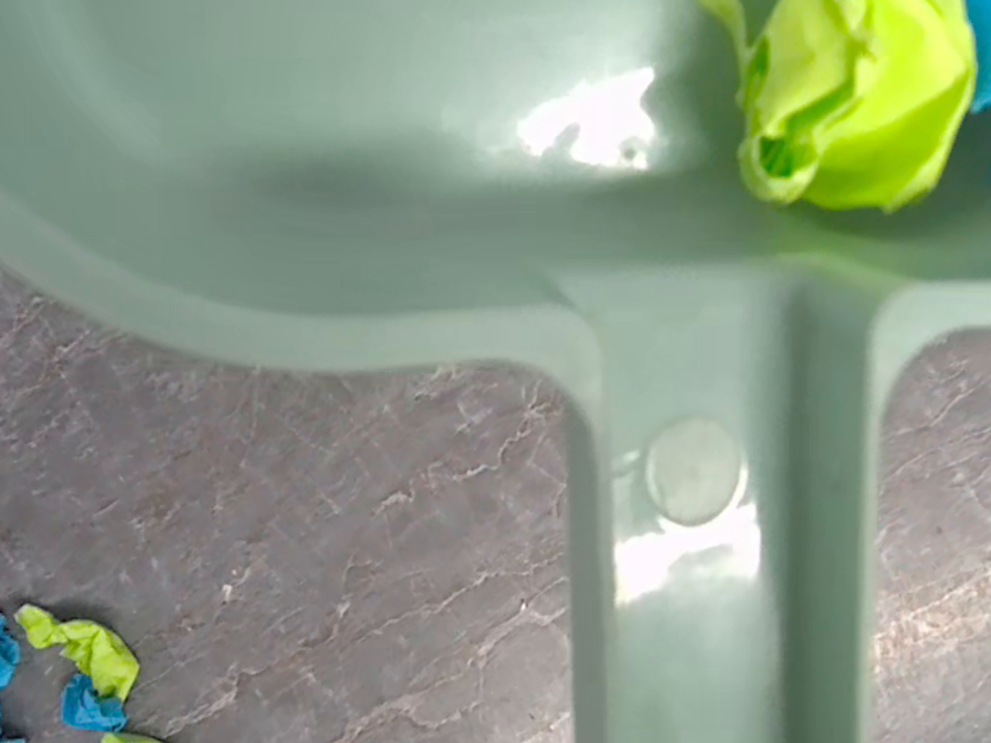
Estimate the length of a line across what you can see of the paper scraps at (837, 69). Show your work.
True size ~ 2.4 cm
Edges: (741, 96), (972, 32)
Size in the image = sqrt((972 - 741)**2 + (96 - 32)**2) = 240 px
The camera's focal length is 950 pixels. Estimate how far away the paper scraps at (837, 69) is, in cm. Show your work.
Distance = focal length * true size / size in the image = 950 * 2.4 / 240 = 9.5 cm
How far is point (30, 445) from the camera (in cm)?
35.7
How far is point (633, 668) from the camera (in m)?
0.088
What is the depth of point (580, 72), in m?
0.106
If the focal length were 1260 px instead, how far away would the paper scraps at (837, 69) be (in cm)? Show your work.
Distance = focal length * true size / size in the image = 1260 * 2.4 / 240 = 12.6 cm
